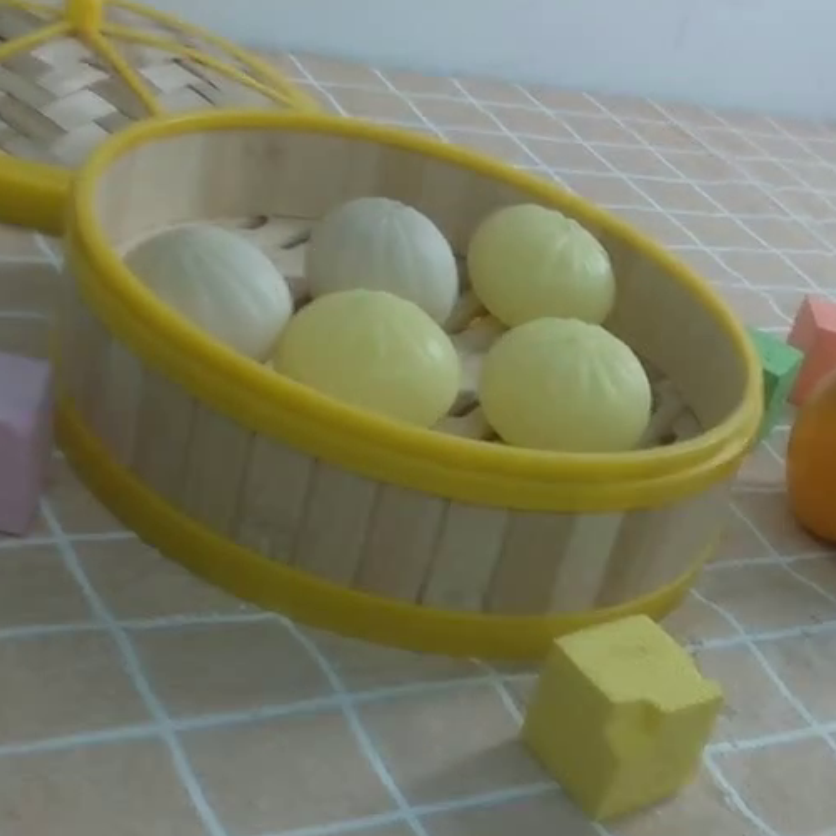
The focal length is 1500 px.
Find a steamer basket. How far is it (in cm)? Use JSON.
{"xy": [429, 539], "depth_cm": 40.7}
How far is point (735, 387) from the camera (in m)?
0.498
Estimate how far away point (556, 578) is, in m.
0.425
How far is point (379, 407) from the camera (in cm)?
43.1
